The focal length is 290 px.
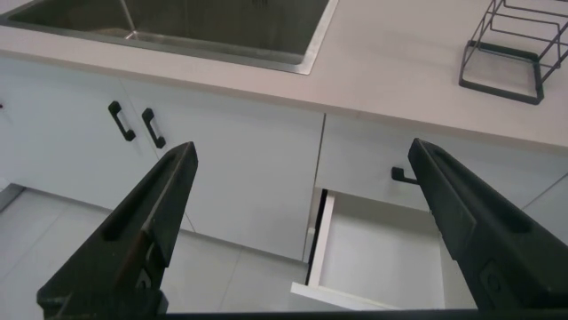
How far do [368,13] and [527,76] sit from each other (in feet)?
1.156

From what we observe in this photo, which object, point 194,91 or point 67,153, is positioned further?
point 67,153

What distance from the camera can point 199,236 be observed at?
1088mm

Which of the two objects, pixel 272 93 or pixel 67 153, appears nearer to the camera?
pixel 272 93

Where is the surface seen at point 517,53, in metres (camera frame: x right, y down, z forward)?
(0.490, -0.228, 0.576)

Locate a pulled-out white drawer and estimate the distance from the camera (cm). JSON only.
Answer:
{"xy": [373, 258], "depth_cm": 71.2}

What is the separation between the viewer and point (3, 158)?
900mm

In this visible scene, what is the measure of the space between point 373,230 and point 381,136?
0.374 metres

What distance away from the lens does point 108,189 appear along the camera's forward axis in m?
0.885

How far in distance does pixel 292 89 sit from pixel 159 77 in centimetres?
21.7

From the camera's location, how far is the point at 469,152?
1.483 ft

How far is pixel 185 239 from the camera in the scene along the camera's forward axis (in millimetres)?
1080

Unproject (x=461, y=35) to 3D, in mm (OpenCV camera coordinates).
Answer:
(410, -292, 634)

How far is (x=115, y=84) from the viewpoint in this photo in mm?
515

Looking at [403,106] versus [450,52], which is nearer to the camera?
[403,106]

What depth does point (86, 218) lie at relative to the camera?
3.656 ft

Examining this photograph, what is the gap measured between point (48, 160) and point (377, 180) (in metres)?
0.915

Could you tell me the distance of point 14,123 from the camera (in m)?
0.712
